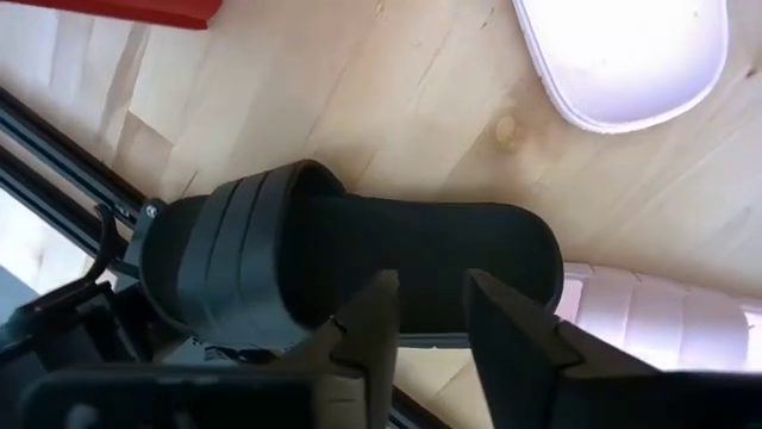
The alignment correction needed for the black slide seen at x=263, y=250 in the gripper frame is 2.8 inches to the left and 1.0 inches down.
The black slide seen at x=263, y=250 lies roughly 4.2 inches from the fingertips.
